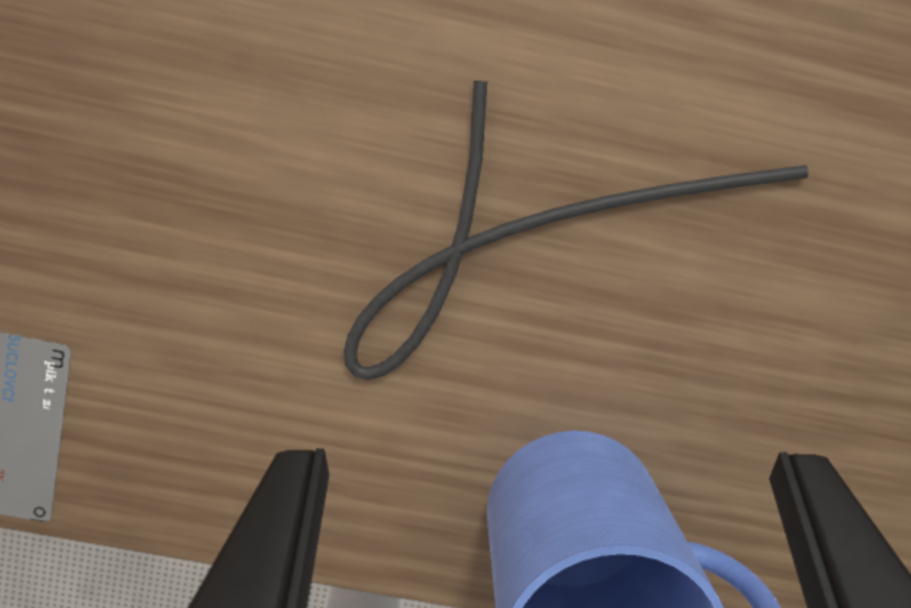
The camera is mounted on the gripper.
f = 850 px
<question>Exercise: find the lateral displacement from the fingertips to point (x=888, y=63). Use mm.</question>
<answer>Right by 160 mm</answer>
<question>Please tell me the depth of the mug near (x=607, y=597) as seen from the camera. Use mm.</question>
<answer>Roughly 387 mm</answer>
<question>Is point (x=888, y=63) beyond where the jaws end up after a 500 mm advance along their pointing direction?</question>
<answer>No</answer>
<question>How far would my fingertips travel in a straight line to get to point (x=505, y=505)? Use mm.</question>
<answer>Roughly 240 mm</answer>
<question>which way to nudge the arm for the mug near (x=607, y=597), left or right</question>
<answer>Right</answer>
<question>Does point (x=81, y=72) lie on the left-hand or right-hand side of the gripper?</question>
<answer>Left</answer>
